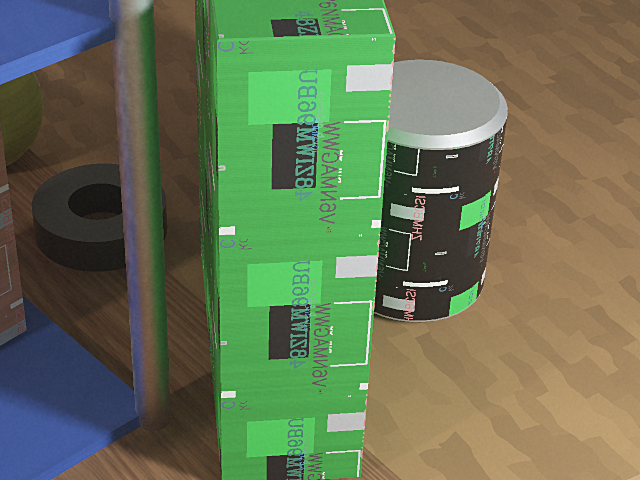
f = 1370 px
Question: Estimate the distance between the camera and the can at (438,190).
Answer: Maybe 62.1 centimeters.

Question: distance camera the spot at (108,86)
Answer: Its depth is about 83.8 centimeters.

Question: Work out how far the spot at (42,372) is from the can at (438,190).
Answer: Close to 19.9 centimeters.

Question: I need to know if the spot at (138,94) is closer than 39 centimeters to the camera.
Answer: Nope.

Question: Tell me how far it is between the spot at (108,86) and the spot at (285,342).
Answer: About 34.8 centimeters.

